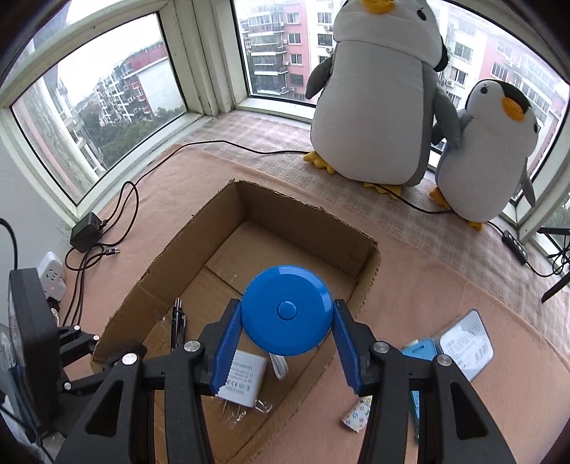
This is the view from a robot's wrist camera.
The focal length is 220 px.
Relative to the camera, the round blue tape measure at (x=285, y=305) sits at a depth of 10.8 centimeters.
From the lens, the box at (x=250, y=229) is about 26.1 centimeters away.
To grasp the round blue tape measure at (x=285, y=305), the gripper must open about 4.7 centimeters.
